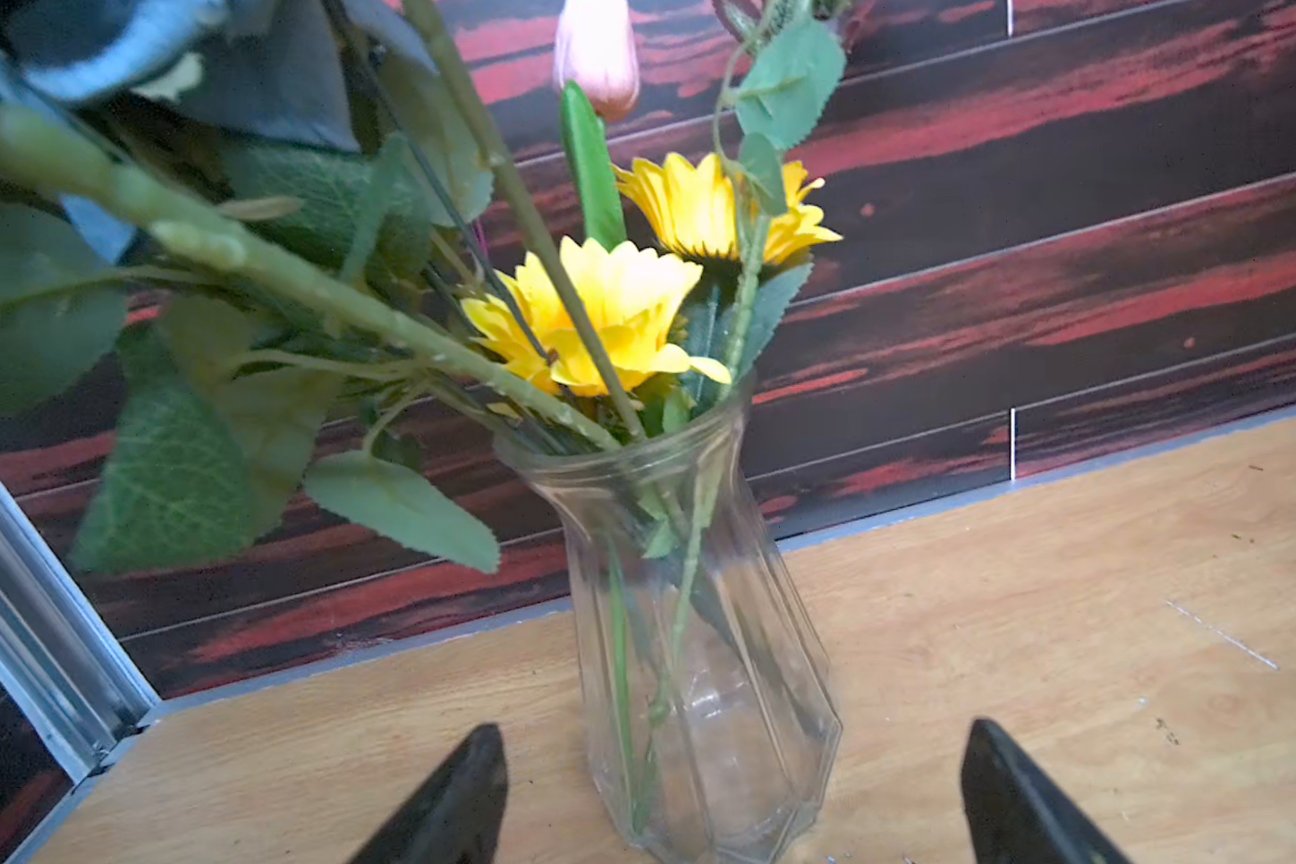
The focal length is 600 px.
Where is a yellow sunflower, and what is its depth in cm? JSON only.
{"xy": [632, 283], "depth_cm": 16.1}
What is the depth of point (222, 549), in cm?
9.9
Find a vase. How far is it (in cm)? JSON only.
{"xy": [686, 533], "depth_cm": 19.0}
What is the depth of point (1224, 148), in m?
0.382
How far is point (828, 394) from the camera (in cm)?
41.2
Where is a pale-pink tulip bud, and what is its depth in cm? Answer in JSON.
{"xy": [597, 34], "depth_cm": 22.3}
